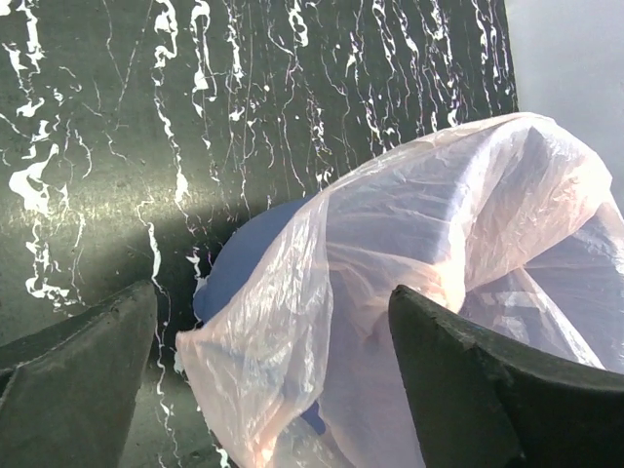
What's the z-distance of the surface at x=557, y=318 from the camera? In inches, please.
~11.8 inches
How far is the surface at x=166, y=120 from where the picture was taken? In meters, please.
~0.386 meters
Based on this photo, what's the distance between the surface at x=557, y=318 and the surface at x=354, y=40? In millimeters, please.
~423 millimeters
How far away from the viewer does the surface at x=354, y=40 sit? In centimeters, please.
~56.2 centimeters
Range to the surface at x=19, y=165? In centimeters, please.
~30.7 centimeters
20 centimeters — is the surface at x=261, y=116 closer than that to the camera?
Nope
